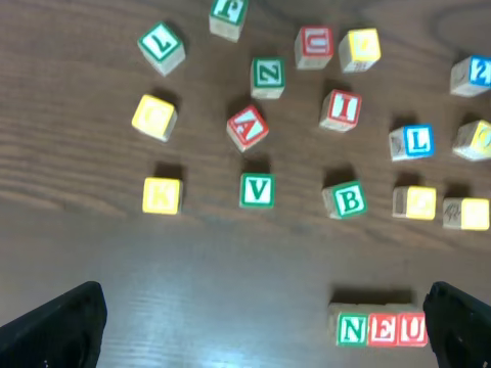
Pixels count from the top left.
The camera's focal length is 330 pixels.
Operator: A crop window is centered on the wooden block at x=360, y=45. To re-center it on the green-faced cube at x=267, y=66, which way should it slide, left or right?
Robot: Left
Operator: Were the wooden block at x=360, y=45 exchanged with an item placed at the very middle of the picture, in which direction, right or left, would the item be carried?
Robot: Right
